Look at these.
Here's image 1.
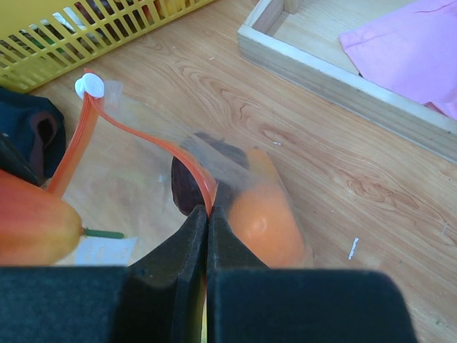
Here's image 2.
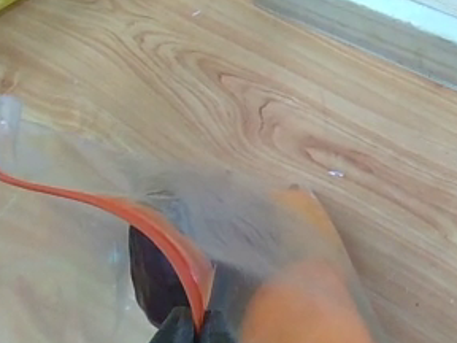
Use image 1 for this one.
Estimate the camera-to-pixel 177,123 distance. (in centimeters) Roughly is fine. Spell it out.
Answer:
Forty-three centimetres.
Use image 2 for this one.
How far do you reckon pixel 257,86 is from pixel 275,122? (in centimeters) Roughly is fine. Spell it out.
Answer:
Three centimetres.
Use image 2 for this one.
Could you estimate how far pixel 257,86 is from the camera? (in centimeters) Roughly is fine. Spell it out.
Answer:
Forty-five centimetres.
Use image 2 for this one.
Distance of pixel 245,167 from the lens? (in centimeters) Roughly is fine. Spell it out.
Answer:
Forty-three centimetres.
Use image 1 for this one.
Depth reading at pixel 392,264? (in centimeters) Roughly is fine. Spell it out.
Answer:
Thirty-five centimetres.
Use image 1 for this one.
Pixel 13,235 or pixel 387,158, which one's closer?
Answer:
Pixel 13,235.
